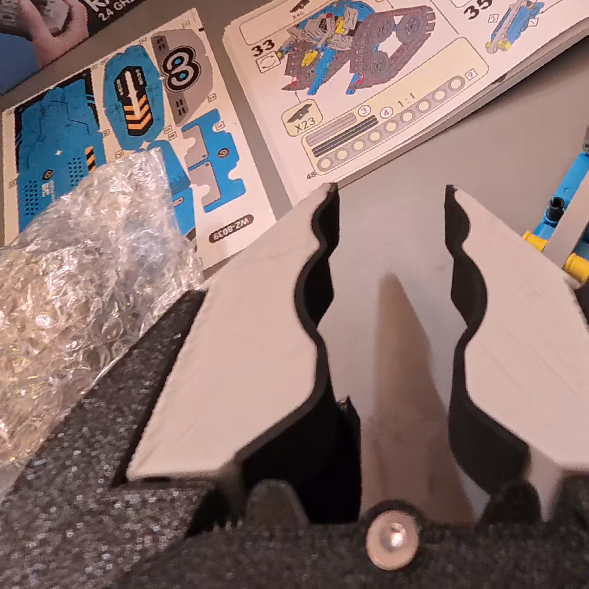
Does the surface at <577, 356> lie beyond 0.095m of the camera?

no

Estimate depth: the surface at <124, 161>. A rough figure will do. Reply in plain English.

The surface at <124, 161> has a depth from the camera of 19cm.

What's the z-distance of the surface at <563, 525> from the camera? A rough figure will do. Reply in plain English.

The surface at <563, 525> has a depth from the camera of 6cm.

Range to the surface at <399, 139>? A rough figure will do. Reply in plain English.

The depth of the surface at <399, 139> is 19cm.

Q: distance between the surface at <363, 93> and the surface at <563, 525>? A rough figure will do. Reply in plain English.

The 3D distance between the surface at <363, 93> and the surface at <563, 525> comes to 19cm.

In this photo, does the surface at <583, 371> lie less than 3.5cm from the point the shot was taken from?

no

